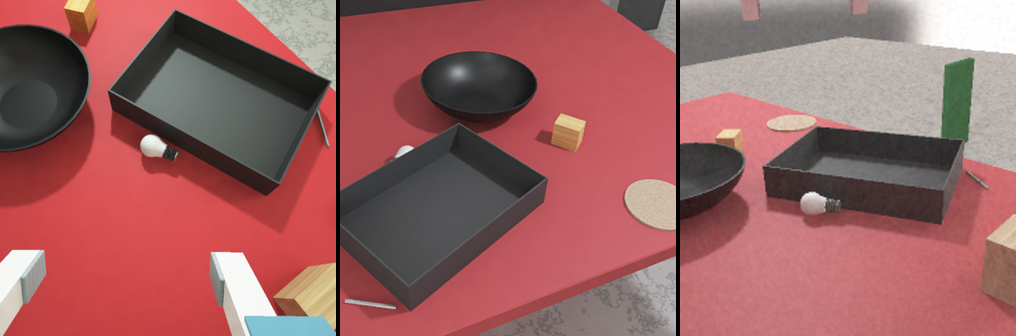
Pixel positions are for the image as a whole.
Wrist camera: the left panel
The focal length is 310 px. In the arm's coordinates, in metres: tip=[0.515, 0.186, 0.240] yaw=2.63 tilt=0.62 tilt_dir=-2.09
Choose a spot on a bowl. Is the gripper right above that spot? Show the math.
Bowl: pixel (12, 88)
Where the gripper would land if it went straight down: (144, 281)
Offset right in the image: about -0.194 m
Offset up in the image: about 0.256 m
Image right, in the arm's axes = (cos(yaw), sin(yaw)) = (cos(2.63), sin(2.63)) = (-0.872, 0.490)
Image up, in the arm's axes = (-sin(yaw), cos(yaw)) = (-0.490, -0.872)
Move = offset right * image right + offset up * image up = -0.194 * (-0.872, 0.490) + 0.256 * (-0.490, -0.872) = (0.044, -0.318) m
Target = tip + move = (0.515, 0.186) + (0.044, -0.318) = (0.559, -0.132) m
Distance to move = sqrt(0.044^2 + (-0.318)^2) = 0.321 m
Lined up (within 0.02 m)? 0.321 >= 0.02, so no
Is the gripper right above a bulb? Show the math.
Bulb: pixel (157, 148)
Where the gripper would land if it went straight down: (144, 281)
Offset right in the image: about 0.012 m
Offset up in the image: about 0.154 m
Image right, in the arm's axes = (cos(yaw), sin(yaw)) = (cos(2.63), sin(2.63)) = (-0.872, 0.490)
Image up, in the arm's axes = (-sin(yaw), cos(yaw)) = (-0.490, -0.872)
Move = offset right * image right + offset up * image up = 0.012 * (-0.872, 0.490) + 0.154 * (-0.490, -0.872) = (-0.086, -0.128) m
Target = tip + move = (0.515, 0.186) + (-0.086, -0.128) = (0.429, 0.058) m
Distance to move = sqrt((-0.086)^2 + (-0.128)^2) = 0.154 m
Lined up (within 0.02 m)? 0.154 >= 0.02, so no
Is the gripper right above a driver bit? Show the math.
Driver bit: pixel (323, 129)
Where the gripper would land if it went straight down: (144, 281)
Offset right in the image: about 0.237 m
Offset up in the image: about 0.195 m
Image right, in the arm's axes = (cos(yaw), sin(yaw)) = (cos(2.63), sin(2.63)) = (-0.872, 0.490)
Image up, in the arm's axes = (-sin(yaw), cos(yaw)) = (-0.490, -0.872)
Move = offset right * image right + offset up * image up = 0.237 * (-0.872, 0.490) + 0.195 * (-0.490, -0.872) = (-0.302, -0.054) m
Target = tip + move = (0.515, 0.186) + (-0.302, -0.054) = (0.213, 0.132) m
Distance to move = sqrt((-0.302)^2 + (-0.054)^2) = 0.307 m
Lined up (within 0.02 m)? 0.307 >= 0.02, so no
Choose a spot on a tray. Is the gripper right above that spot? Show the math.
Tray: pixel (220, 99)
Where the gripper would land if it went straight down: (144, 281)
Offset right in the image: about 0.102 m
Offset up in the image: about 0.242 m
Image right, in the arm's axes = (cos(yaw), sin(yaw)) = (cos(2.63), sin(2.63)) = (-0.872, 0.490)
Image up, in the arm's axes = (-sin(yaw), cos(yaw)) = (-0.490, -0.872)
Move = offset right * image right + offset up * image up = 0.102 * (-0.872, 0.490) + 0.242 * (-0.490, -0.872) = (-0.208, -0.161) m
Target = tip + move = (0.515, 0.186) + (-0.208, -0.161) = (0.307, 0.025) m
Distance to move = sqrt((-0.208)^2 + (-0.161)^2) = 0.263 m
Lined up (within 0.02 m)? 0.263 >= 0.02, so no
